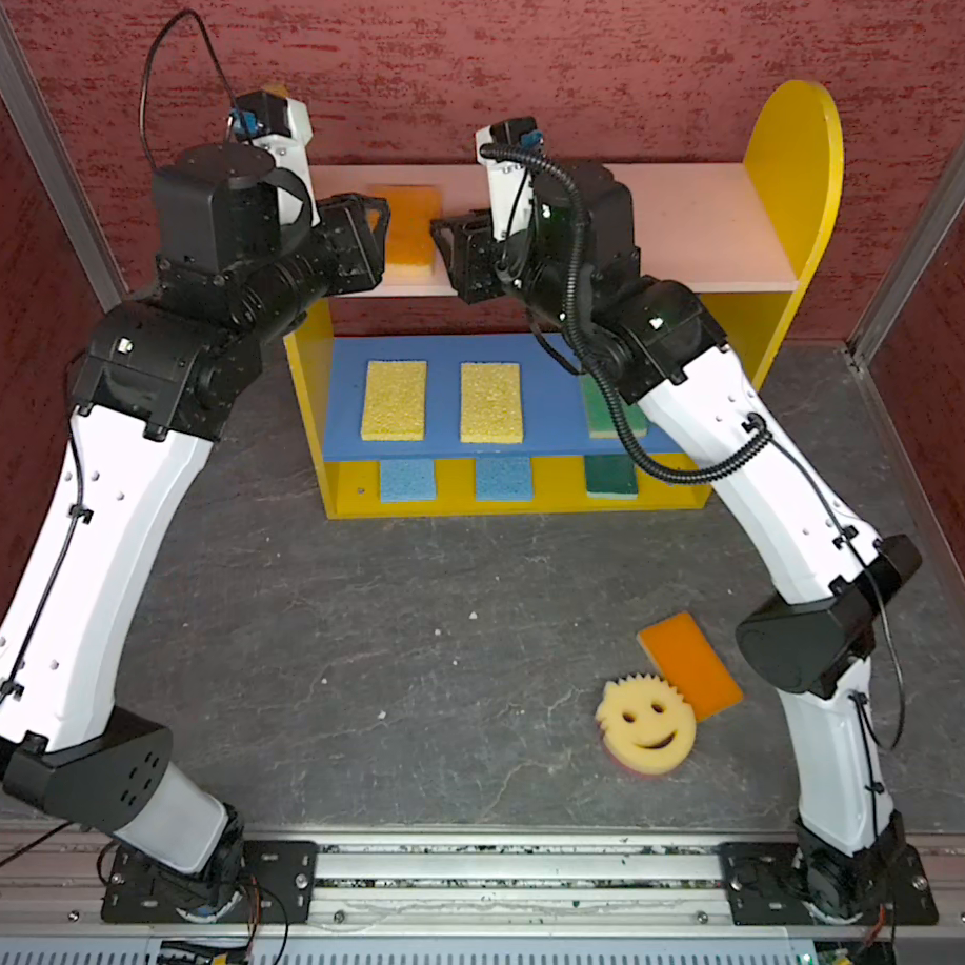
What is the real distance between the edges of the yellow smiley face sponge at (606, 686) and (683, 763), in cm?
10.8
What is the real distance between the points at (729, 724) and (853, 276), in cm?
71.3
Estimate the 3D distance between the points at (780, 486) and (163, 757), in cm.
44.2
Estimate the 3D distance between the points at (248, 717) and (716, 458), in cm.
61.3
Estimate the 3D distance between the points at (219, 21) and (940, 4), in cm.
82.7
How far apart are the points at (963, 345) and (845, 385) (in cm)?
18.6
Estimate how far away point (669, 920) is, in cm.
74.3
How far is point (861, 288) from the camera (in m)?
1.20
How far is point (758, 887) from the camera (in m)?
0.75
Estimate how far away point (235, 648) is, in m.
0.91
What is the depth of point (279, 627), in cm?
93.2
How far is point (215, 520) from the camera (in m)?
1.02
